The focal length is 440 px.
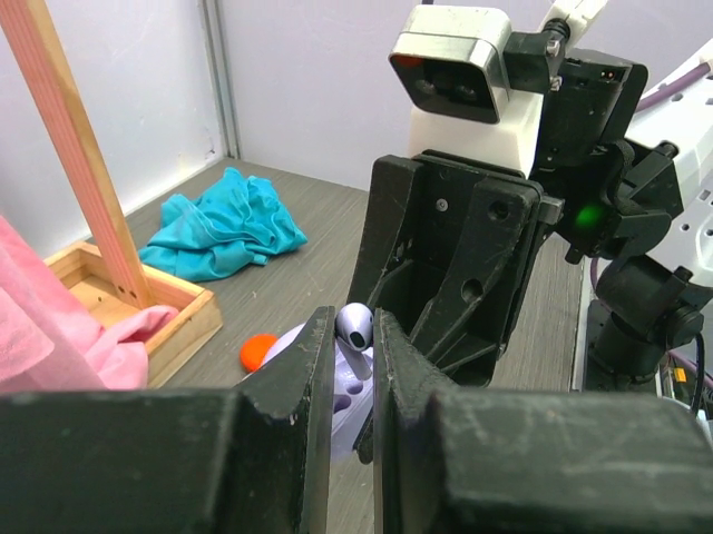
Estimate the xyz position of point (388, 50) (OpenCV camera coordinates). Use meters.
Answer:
(0.051, -0.352, 0.699)

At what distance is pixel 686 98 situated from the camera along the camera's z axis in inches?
10.76

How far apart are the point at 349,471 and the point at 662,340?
1.034ft

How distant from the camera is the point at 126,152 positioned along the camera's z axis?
2.376 feet

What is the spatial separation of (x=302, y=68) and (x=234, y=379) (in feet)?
1.88

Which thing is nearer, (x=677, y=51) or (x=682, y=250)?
(x=682, y=250)

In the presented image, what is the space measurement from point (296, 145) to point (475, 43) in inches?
30.14

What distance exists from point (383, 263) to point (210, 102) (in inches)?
31.98

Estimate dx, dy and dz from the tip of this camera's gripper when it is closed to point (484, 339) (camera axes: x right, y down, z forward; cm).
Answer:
(6.1, 1.6, 5.3)

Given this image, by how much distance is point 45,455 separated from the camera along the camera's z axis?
0.03 metres

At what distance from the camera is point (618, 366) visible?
0.46 meters

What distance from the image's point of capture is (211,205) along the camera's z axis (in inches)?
26.13

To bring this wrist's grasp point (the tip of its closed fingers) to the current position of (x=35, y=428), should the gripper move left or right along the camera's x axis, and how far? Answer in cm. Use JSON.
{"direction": "left", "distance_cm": 2.2}

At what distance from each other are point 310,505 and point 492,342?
5.73 inches

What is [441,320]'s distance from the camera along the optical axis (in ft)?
0.57

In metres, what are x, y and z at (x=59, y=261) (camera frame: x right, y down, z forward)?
(-0.376, -0.008, 0.547)

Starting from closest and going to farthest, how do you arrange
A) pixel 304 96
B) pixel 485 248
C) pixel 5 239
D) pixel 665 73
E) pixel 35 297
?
pixel 485 248
pixel 35 297
pixel 5 239
pixel 665 73
pixel 304 96

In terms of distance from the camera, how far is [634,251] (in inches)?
10.95

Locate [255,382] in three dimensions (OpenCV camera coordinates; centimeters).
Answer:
(-1.9, 2.2, 8.4)

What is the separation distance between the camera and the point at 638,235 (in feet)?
0.88

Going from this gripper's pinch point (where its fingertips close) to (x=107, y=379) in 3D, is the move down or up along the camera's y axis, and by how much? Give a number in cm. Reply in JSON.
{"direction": "down", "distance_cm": 7.8}

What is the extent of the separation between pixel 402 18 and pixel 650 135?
0.50 meters

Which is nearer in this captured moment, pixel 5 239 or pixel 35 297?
pixel 35 297

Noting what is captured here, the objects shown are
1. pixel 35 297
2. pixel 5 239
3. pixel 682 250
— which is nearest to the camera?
pixel 35 297

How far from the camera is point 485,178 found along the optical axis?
0.584 feet

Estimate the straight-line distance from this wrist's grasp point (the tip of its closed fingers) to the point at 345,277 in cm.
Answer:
46.2

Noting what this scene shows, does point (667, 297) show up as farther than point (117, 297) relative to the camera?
No
